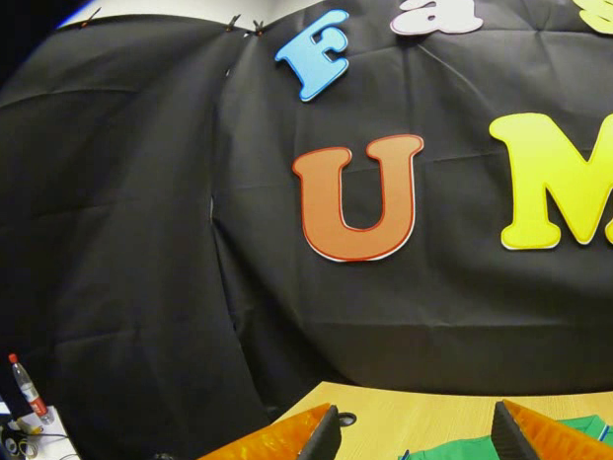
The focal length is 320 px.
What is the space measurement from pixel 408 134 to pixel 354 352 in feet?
1.776

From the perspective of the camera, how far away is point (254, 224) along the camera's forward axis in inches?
30.10

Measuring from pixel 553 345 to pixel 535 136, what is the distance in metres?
0.446

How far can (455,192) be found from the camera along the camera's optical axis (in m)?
0.533

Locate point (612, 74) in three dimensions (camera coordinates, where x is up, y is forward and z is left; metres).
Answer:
(0.411, 0.334, -0.529)

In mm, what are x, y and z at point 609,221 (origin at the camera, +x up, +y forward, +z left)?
(44, 350, -492)

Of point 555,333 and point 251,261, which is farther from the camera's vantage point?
point 251,261

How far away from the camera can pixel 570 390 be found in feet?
1.193

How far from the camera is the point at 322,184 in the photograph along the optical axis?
0.710 metres

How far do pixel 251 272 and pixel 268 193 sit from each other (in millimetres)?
215

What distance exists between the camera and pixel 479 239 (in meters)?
0.499

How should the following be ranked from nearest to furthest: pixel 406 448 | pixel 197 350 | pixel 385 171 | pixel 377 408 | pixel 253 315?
pixel 406 448
pixel 377 408
pixel 385 171
pixel 197 350
pixel 253 315

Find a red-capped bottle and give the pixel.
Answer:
[27, 386]

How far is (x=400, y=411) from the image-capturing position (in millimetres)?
483

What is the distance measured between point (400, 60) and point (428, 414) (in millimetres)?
860

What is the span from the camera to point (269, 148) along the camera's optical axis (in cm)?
79.6

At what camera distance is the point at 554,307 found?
0.402m

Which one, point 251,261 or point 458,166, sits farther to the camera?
point 251,261
